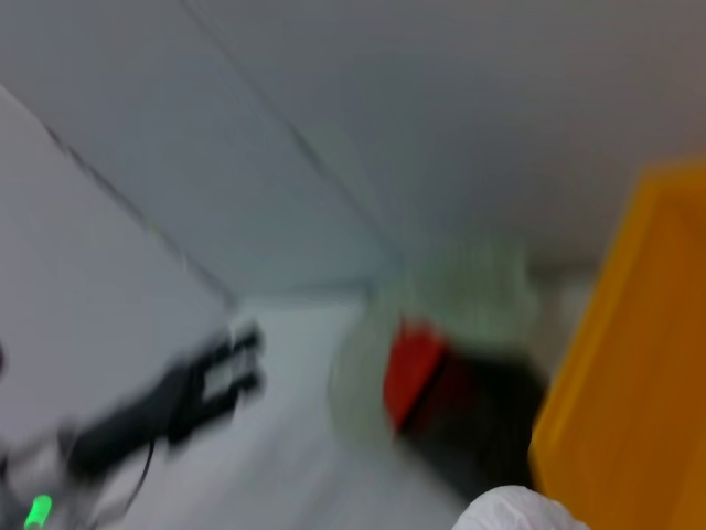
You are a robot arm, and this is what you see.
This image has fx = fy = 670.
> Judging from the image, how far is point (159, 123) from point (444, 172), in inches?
The distance is about 13.3 inches.
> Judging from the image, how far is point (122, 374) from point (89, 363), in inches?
The distance is about 1.9 inches.
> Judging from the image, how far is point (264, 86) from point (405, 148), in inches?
The distance is about 5.5 inches.
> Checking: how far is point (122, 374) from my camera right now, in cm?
Close to 94.7 centimeters.
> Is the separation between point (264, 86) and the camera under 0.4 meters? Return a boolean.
False
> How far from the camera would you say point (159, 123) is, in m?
Depth: 0.729 meters.
